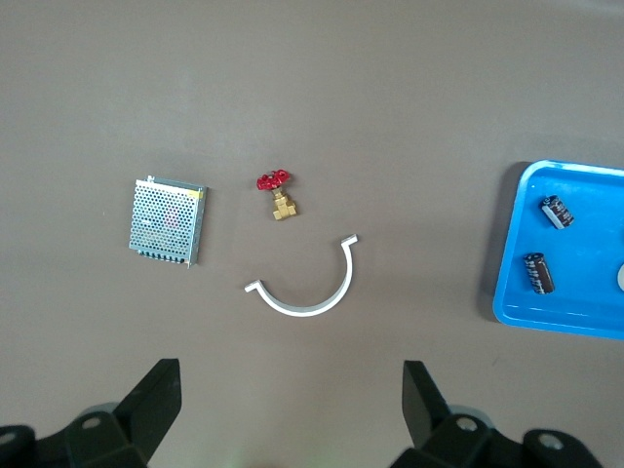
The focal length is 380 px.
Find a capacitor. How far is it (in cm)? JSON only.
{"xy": [536, 265], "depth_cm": 58.8}
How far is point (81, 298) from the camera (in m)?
0.648
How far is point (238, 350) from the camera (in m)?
0.656
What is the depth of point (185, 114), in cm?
59.1
